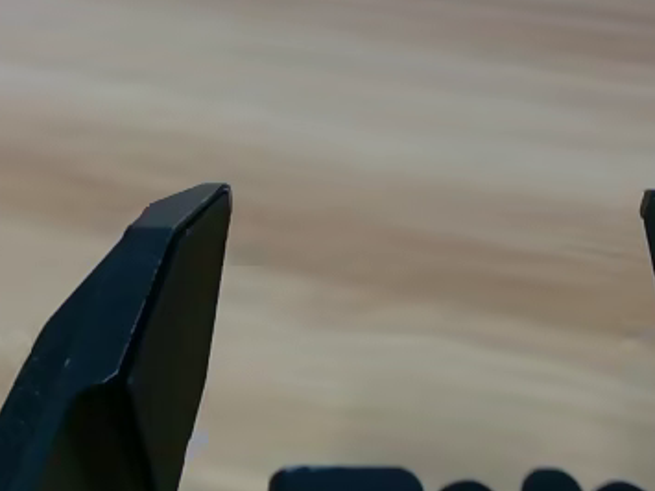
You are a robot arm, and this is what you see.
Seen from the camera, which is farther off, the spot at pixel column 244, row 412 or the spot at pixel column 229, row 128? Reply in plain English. The spot at pixel column 229, row 128, by depth.
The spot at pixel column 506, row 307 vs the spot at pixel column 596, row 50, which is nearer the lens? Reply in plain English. The spot at pixel column 506, row 307 is closest.
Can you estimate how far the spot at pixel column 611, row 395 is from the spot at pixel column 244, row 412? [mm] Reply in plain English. About 113 millimeters apart.
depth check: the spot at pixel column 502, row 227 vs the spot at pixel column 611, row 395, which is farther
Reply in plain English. the spot at pixel column 502, row 227
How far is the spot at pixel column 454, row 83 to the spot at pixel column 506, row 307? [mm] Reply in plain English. My estimate is 108 millimeters.
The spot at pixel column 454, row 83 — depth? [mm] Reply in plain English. Depth: 306 millimeters.
